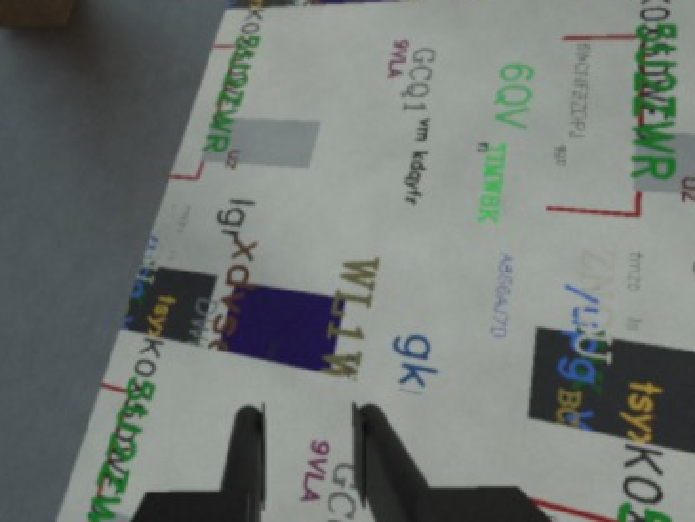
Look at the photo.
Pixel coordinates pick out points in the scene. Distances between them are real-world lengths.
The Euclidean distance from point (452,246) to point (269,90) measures 123 mm.
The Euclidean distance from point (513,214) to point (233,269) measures 119 mm.
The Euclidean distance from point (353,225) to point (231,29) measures 142 mm.
